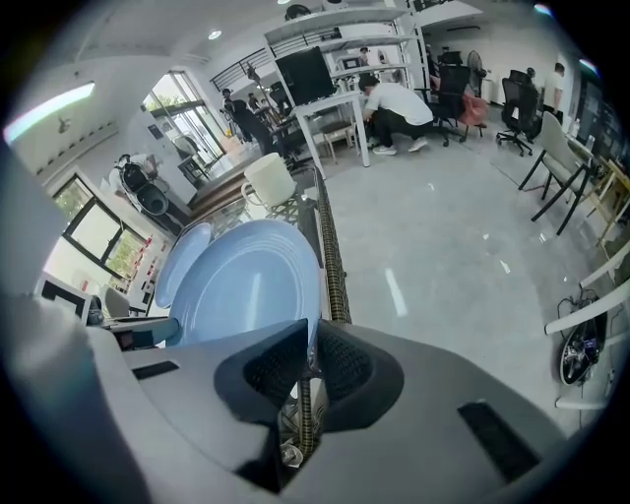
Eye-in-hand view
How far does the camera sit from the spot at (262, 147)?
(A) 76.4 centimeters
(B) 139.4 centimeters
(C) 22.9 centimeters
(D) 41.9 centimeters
(B)
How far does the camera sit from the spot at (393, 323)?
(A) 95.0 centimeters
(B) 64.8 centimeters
(B)
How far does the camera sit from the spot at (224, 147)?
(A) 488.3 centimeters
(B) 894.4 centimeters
(A)
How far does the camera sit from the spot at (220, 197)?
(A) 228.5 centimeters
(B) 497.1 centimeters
(A)
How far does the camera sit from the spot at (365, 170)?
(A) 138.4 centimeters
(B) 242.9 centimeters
(A)
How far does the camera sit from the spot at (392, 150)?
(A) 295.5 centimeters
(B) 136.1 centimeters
(B)
